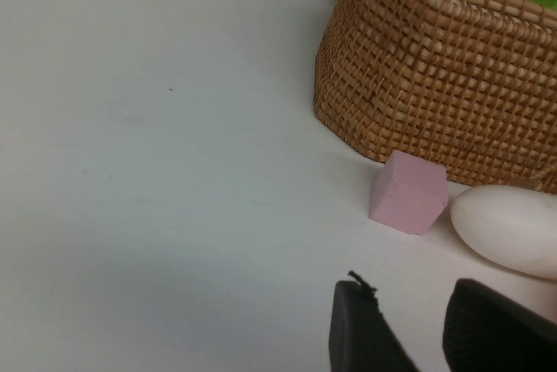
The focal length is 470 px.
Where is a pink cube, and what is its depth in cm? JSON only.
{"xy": [408, 192], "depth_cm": 28.5}
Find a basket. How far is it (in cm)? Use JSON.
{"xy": [437, 70], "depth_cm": 29.3}
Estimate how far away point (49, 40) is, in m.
0.38
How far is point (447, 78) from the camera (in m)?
0.29
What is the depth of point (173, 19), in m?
0.45
